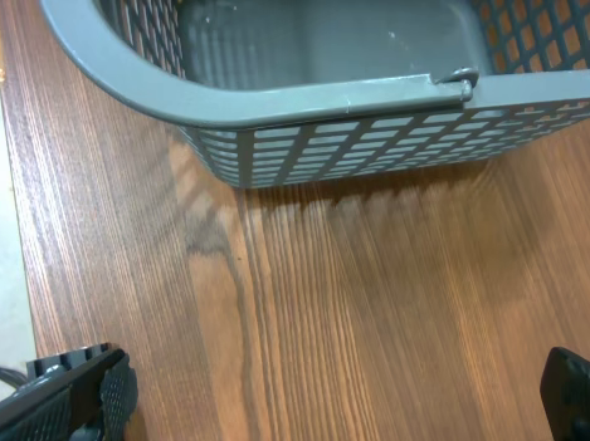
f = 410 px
pre-approach fingertip alignment for the basket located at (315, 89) (m) = 0.010 left / 0.048 up
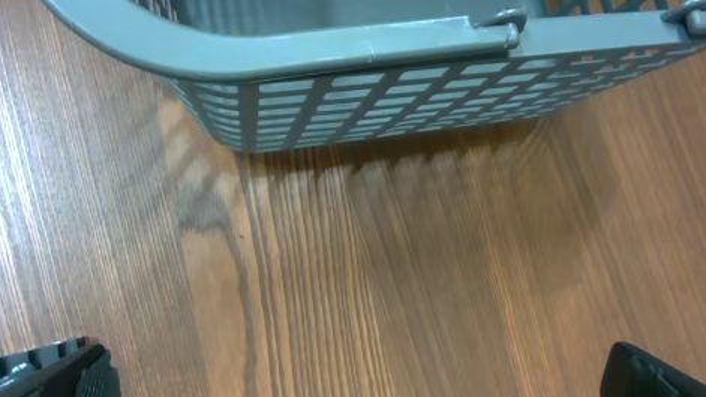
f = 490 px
pre-approach fingertip alignment for the basket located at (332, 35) (m) = 0.010 left / 0.048 up
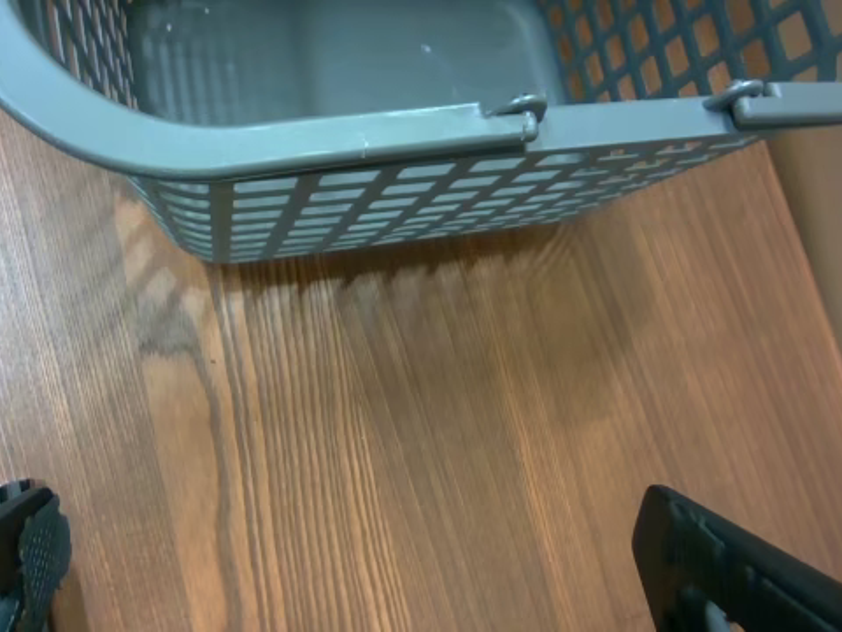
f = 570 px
pre-approach fingertip alignment for the basket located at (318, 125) (m) = 0.010 left / 0.048 up
